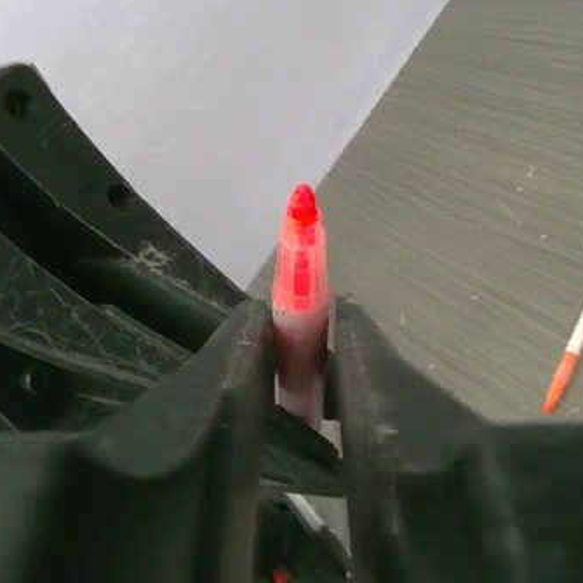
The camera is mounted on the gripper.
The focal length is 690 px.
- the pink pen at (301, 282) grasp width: 0.4 in.
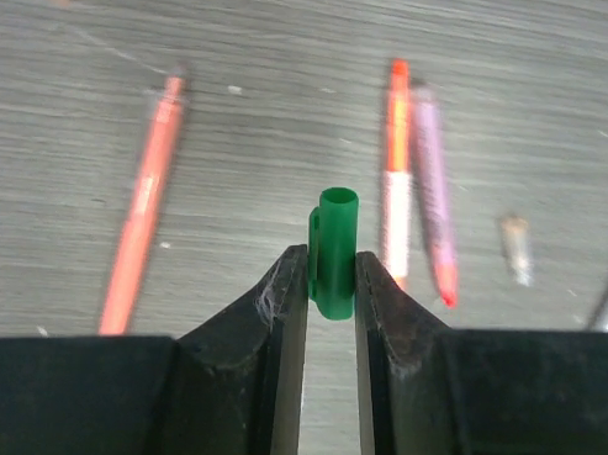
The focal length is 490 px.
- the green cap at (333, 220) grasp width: 0.5 in.
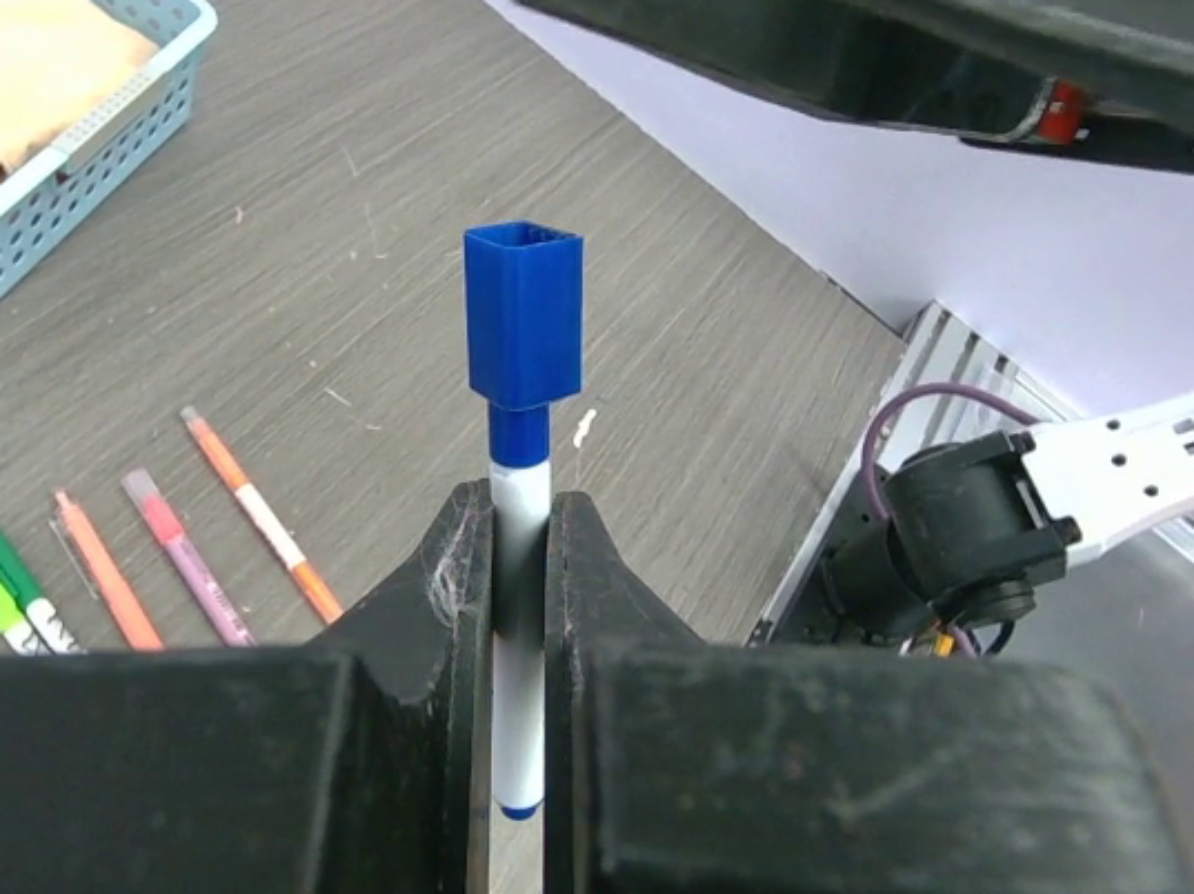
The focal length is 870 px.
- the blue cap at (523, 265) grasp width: 0.6 in.
